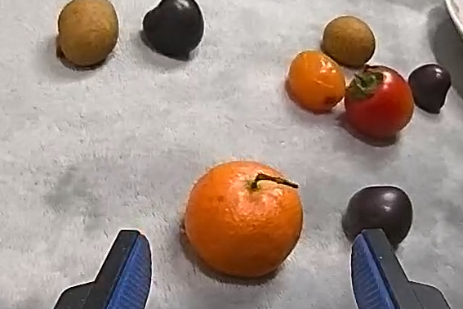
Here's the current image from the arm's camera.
**Question:** If the large bumpy orange seen at (x=241, y=212) were turned to face the cherry tomato seen at (x=376, y=102), would it be facing to the right or left in the photo?
[1] left
[2] right
**Answer:** [2] right

**Question:** After turning the image a quarter turn counterclockwise, would the large bumpy orange seen at (x=241, y=212) sit above or below the cherry tomato seen at (x=376, y=102)?
[1] above
[2] below
**Answer:** [2] below

